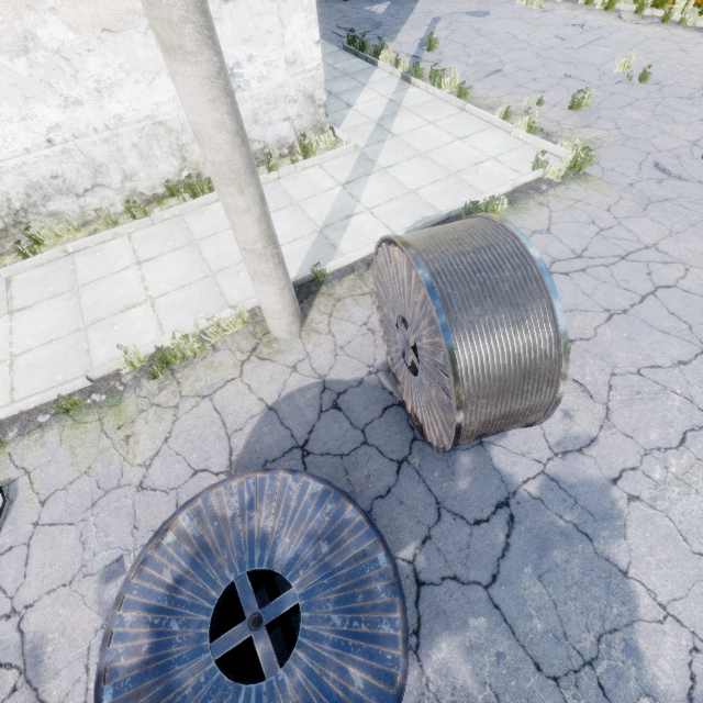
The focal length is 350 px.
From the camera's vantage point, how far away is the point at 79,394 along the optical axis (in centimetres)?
459

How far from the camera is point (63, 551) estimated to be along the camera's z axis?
11.6 feet

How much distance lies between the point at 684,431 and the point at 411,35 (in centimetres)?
1415

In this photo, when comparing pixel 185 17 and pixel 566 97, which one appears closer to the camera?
pixel 185 17

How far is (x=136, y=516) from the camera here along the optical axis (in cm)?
369

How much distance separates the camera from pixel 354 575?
8.26ft

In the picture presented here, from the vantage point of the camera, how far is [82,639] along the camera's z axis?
123 inches

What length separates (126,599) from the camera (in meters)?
2.54

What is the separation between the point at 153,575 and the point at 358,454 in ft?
6.85

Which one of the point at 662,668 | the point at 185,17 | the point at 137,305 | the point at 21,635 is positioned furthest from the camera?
the point at 137,305

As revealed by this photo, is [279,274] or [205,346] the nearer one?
[279,274]

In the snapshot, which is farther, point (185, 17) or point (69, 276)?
point (69, 276)

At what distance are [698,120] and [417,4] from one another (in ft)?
39.1

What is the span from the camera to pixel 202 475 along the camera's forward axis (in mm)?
3889

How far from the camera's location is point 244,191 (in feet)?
10.3

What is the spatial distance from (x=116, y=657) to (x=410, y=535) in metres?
2.40

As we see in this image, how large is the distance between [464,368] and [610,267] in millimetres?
4393

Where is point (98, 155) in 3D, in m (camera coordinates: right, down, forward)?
(-4.38, -3.39, 6.08)

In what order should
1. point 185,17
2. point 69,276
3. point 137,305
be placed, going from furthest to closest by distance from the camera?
point 69,276 > point 137,305 > point 185,17

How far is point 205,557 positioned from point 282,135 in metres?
7.75

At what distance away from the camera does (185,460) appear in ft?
13.1

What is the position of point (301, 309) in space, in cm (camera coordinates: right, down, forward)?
(-74, -62, 518)

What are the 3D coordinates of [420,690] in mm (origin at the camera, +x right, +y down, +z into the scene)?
(547, 2698, 2799)
